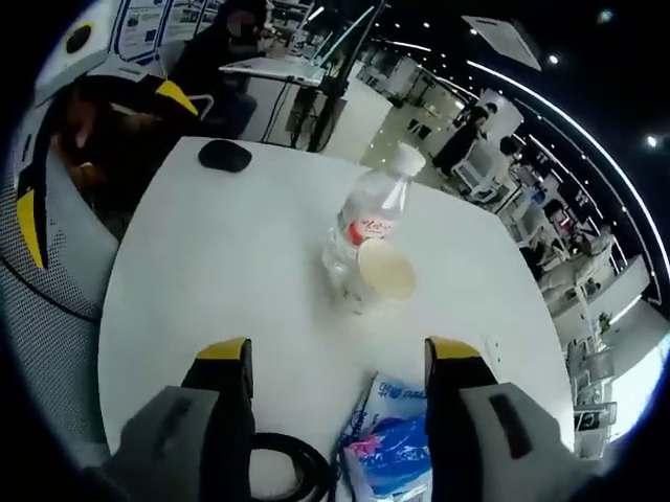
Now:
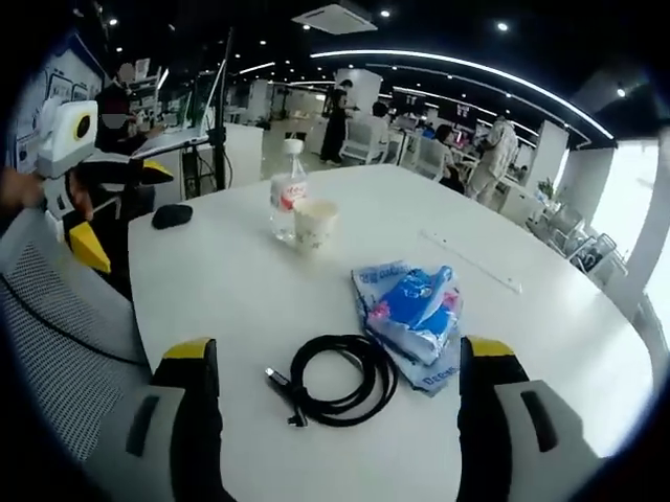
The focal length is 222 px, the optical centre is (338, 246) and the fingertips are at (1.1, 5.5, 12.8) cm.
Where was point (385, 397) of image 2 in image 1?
out of view
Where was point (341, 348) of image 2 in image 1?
[299, 456]
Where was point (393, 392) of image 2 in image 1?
out of view
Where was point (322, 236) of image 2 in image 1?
[371, 310]
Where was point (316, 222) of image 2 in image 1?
[372, 295]
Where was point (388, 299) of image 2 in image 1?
[387, 436]
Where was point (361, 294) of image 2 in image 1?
[365, 408]
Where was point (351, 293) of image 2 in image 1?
[358, 397]
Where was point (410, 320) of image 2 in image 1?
[389, 479]
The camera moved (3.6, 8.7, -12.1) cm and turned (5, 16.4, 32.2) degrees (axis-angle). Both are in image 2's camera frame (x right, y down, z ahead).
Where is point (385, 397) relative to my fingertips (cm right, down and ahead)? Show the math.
Same point in image 1: out of view, so can't triangulate
Depth by eye ~ 18.4 cm
Right of the camera ~ 4.8 cm
Down from the camera ~ 15.5 cm
From the fingertips = (right, down, depth) - fingertips = (4.8, 15.5, 18.4) - (1.1, 5.5, 12.8) = (3.7, 10.0, 5.6) cm
Is that point where the fingertips would close? no
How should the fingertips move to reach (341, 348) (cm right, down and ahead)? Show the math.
Same point in image 1: (299, 456)
Lens distortion: too large to triangulate
Depth by eye ~ 23.1 cm
Right of the camera ~ 0.4 cm
Down from the camera ~ 11.5 cm
From the fingertips = (right, down, depth) - fingertips = (0.4, 11.5, 23.1) - (1.1, 5.5, 12.8) = (-0.7, 6.0, 10.3) cm
Is that point where the fingertips would close? no
